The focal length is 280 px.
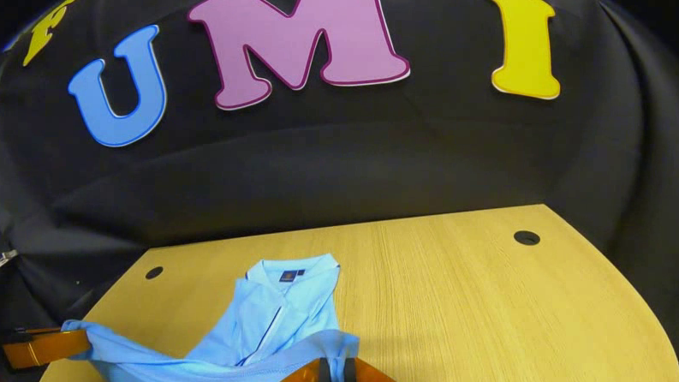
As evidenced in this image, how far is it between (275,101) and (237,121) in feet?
0.275

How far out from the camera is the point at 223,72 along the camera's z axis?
0.425 metres

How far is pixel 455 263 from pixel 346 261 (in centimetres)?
19.6

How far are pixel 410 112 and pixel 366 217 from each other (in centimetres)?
27.1

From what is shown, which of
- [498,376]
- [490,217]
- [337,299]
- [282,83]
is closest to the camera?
[498,376]

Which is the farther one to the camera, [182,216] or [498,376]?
[182,216]

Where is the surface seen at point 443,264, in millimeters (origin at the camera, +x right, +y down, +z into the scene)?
(175, 133, 421)

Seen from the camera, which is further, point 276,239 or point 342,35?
point 276,239

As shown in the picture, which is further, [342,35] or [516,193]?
[516,193]

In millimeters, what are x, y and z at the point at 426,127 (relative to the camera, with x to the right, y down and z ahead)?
(159, -139, 480)

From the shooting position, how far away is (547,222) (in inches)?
18.36

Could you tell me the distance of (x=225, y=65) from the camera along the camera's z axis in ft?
1.373

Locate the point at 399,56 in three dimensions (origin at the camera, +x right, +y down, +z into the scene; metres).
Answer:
(0.101, -0.267, 0.413)

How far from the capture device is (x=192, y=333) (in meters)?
0.329

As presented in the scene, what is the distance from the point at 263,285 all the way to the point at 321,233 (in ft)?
0.650

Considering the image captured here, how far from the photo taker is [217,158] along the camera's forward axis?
20.43 inches

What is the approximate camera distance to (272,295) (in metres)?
0.409

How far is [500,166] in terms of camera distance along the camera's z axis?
0.508 meters

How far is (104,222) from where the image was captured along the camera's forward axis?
556mm

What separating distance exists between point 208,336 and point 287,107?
448 mm

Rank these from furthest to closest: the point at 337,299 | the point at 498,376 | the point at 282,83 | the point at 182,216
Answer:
the point at 182,216 > the point at 282,83 > the point at 337,299 > the point at 498,376

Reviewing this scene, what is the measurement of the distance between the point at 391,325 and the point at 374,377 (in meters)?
0.239

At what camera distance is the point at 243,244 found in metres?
0.598
